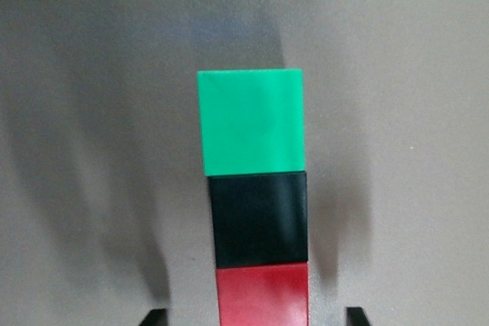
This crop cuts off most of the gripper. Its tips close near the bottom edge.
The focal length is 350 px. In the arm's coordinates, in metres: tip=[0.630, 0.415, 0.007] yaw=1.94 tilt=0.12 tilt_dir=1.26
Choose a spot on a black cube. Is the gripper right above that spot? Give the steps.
Black cube: at (260, 219)
Spot straight below the gripper: (256, 308)
Offset right in the picture ~ 0.001 m
Offset up in the picture ~ 0.058 m
Picture right, in the arm's axes = (cos(yaw), sin(yaw)) = (cos(1.94), sin(1.94)) = (-0.361, 0.933)
Picture up, in the arm's axes = (-sin(yaw), cos(yaw)) = (-0.933, -0.361)
Move = offset right * picture right + offset up * picture up = 0.001 * (-0.361, 0.933) + 0.058 * (-0.933, -0.361) = (-0.054, -0.020) m
New position = tip + move = (0.630, 0.415) + (-0.054, -0.020) = (0.576, 0.395) m
Distance to move = sqrt((-0.054)**2 + (-0.020)**2) = 0.058 m
Lined up (within 0.02 m)? 0.058 >= 0.02, so no
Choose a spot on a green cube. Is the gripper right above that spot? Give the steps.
Green cube: at (251, 122)
Spot straight below the gripper: (256, 308)
Offset right in the picture ~ -0.002 m
Offset up in the picture ~ 0.090 m
Picture right, in the arm's axes = (cos(yaw), sin(yaw)) = (cos(1.94), sin(1.94)) = (-0.361, 0.933)
Picture up, in the arm's axes = (-sin(yaw), cos(yaw)) = (-0.933, -0.361)
Move = offset right * picture right + offset up * picture up = -0.002 * (-0.361, 0.933) + 0.090 * (-0.933, -0.361) = (-0.083, -0.034) m
New position = tip + move = (0.630, 0.415) + (-0.083, -0.034) = (0.547, 0.381) m
Distance to move = sqrt((-0.083)**2 + (-0.034)**2) = 0.090 m
Lined up (within 0.02 m)? 0.090 >= 0.02, so no
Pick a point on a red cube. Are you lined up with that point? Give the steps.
Red cube: at (263, 305)
Spot straight below the gripper: (256, 308)
Offset right in the picture ~ 0.001 m
Offset up in the picture ~ 0.024 m
Picture right, in the arm's axes = (cos(yaw), sin(yaw)) = (cos(1.94), sin(1.94)) = (-0.361, 0.933)
Picture up, in the arm's axes = (-sin(yaw), cos(yaw)) = (-0.933, -0.361)
Move = offset right * picture right + offset up * picture up = 0.001 * (-0.361, 0.933) + 0.024 * (-0.933, -0.361) = (-0.023, -0.008) m
New position = tip + move = (0.630, 0.415) + (-0.023, -0.008) = (0.607, 0.407) m
Distance to move = sqrt((-0.023)**2 + (-0.008)**2) = 0.024 m
Lined up (within 0.02 m)? 0.024 >= 0.02, so no
